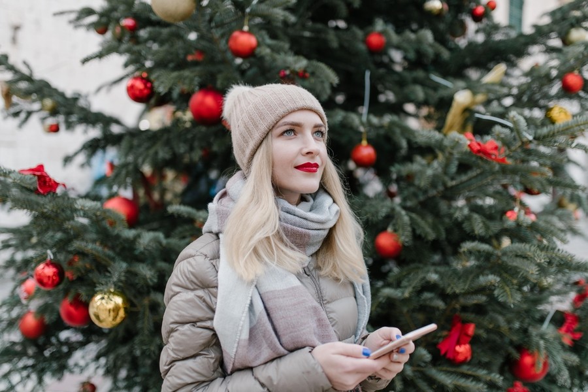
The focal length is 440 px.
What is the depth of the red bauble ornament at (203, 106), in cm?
208.0
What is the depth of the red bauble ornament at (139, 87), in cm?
218.6
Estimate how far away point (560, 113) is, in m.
2.05
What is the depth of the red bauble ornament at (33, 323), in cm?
205.5
